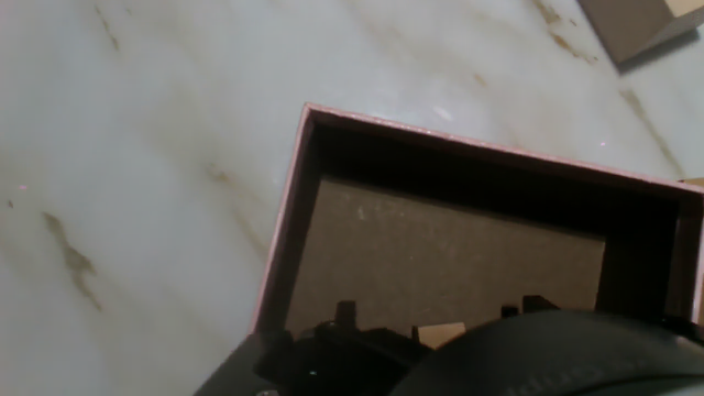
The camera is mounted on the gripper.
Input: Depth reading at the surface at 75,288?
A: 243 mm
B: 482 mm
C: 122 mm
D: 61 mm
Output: A
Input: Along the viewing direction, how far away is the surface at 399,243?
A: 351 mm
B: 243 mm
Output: B
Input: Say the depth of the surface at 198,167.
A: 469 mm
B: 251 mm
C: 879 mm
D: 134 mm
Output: B
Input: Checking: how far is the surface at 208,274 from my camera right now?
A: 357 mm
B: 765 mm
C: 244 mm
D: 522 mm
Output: C
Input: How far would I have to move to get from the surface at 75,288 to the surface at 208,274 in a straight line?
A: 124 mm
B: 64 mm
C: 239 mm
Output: B
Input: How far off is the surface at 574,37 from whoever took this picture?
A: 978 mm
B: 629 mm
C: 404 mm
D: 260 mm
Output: D
